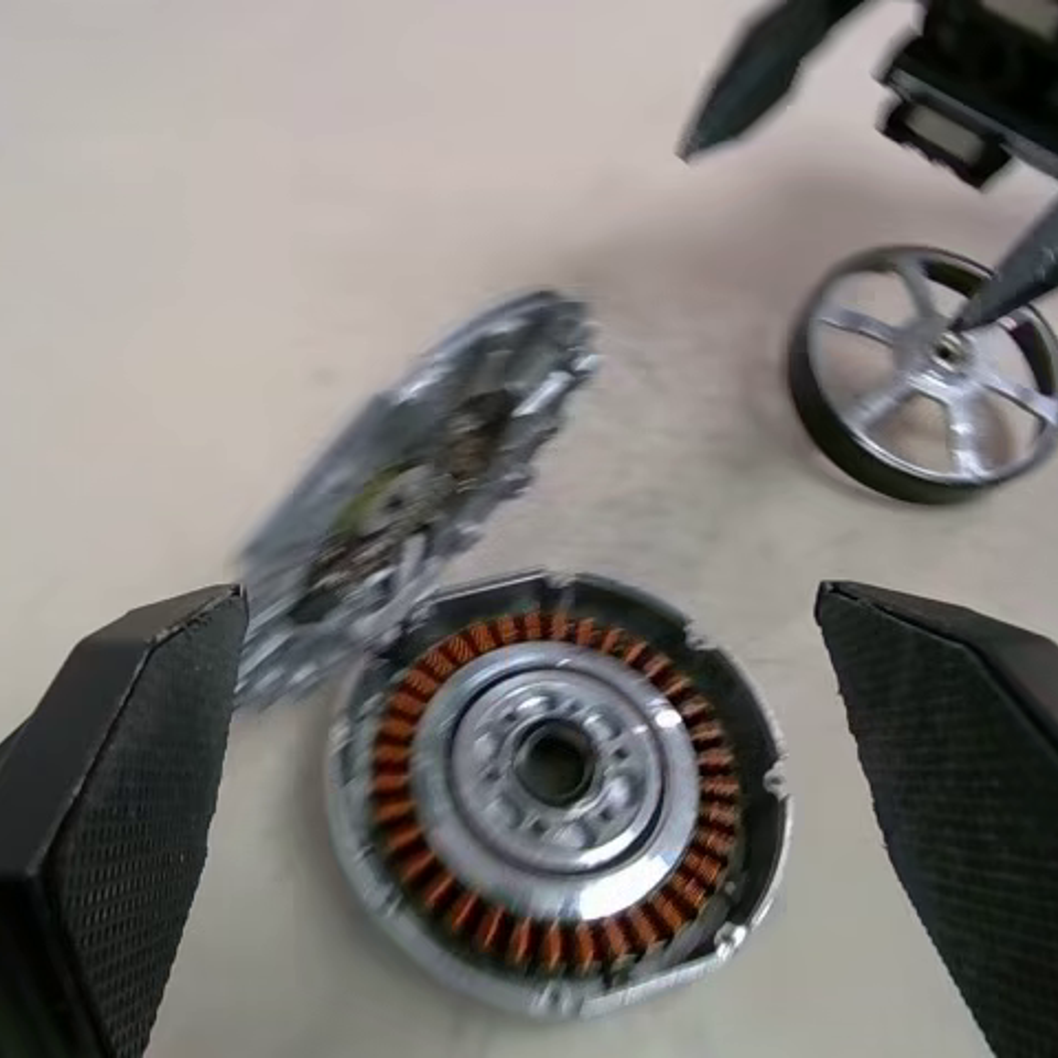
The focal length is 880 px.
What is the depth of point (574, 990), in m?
0.164
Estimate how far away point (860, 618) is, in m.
0.094
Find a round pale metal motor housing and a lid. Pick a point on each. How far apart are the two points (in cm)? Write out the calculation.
Round pale metal motor housing: pixel (558, 810), depth ~ 18.0 cm
Lid: pixel (406, 486), depth ~ 16.1 cm
Offset in the image plane ~ 7.3 cm
Depth offset = 18.0 - 16.1 = 1.9 cm
Straight-line distance = sqrt(offset in the image plane**2 + depth offset**2) = sqrt(7.3**2 + 1.9**2) = 7.5 cm
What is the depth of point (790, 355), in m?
0.269
